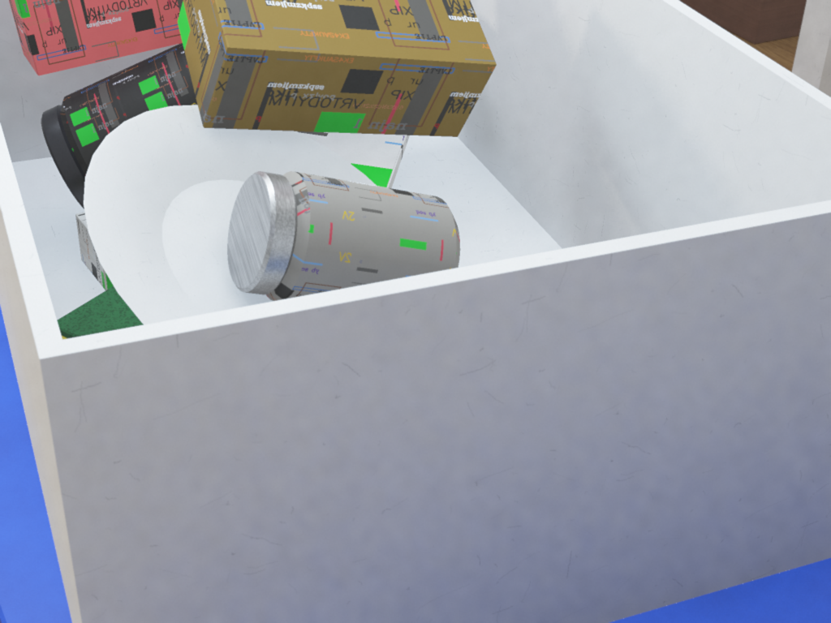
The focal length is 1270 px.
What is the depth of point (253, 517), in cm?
50.7
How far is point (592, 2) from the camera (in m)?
0.825
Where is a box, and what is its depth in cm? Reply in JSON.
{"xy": [336, 64], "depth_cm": 73.4}
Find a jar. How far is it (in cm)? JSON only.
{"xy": [333, 235], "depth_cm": 66.2}
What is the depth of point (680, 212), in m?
0.771
